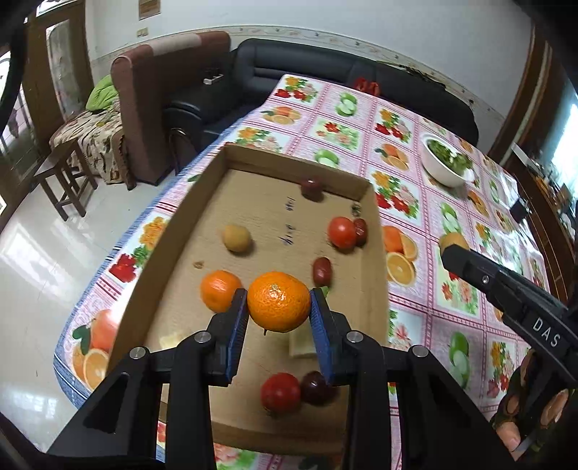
Of the mandarin at (279, 302) and the dark red date at (361, 228), which sits deeper in the scene? Reply in plain English.
=> The dark red date, by depth.
Of the dark fruit at (316, 387) and the cardboard tray at (169, 246), which sits deeper in the scene? Reply in plain English.
=> The cardboard tray, by depth.
Of the point at (351, 260) and the point at (331, 131), which sits deeper in the scene? Reply in plain English.
=> The point at (331, 131), by depth.
Of the small tan fruit at (237, 237) and the point at (322, 424), which sits deeper in the scene? Reply in plain English.
=> The small tan fruit at (237, 237), by depth.
Of the tomato at (341, 232) and the point at (387, 319), which sits deeper in the scene? Reply in plain English.
=> The tomato at (341, 232), by depth.
